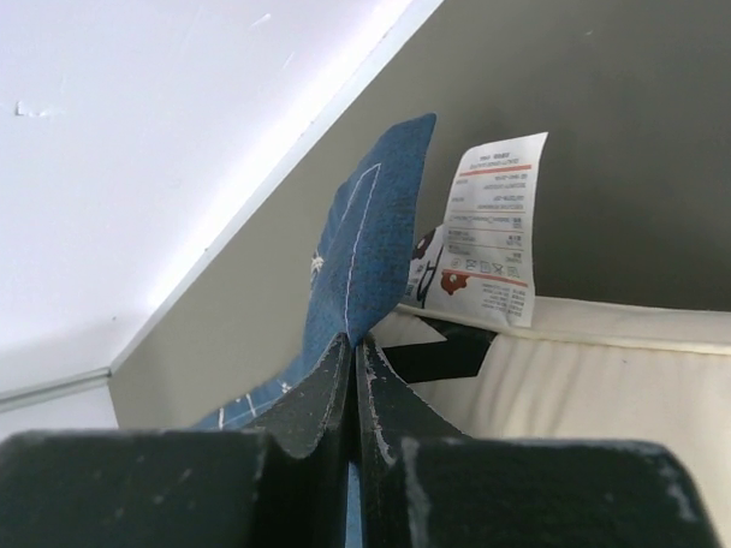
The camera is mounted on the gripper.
The depth of the spot at pixel (106, 369) is 89.7 cm.
The scene depth at the spot at pixel (462, 349) is 18.0 cm.
The spot at pixel (412, 368) appears at a camera distance of 19.3 cm.
The spot at pixel (129, 194) appears at a camera distance of 38.3 cm.
The straight-line distance between the spot at pixel (129, 194) and the spot at pixel (334, 299) is 30.4 cm.
The camera is separated from the spot at pixel (479, 317) by 18.1 cm.
In camera coordinates, the spot at pixel (420, 350) has a depth of 19.4 cm.
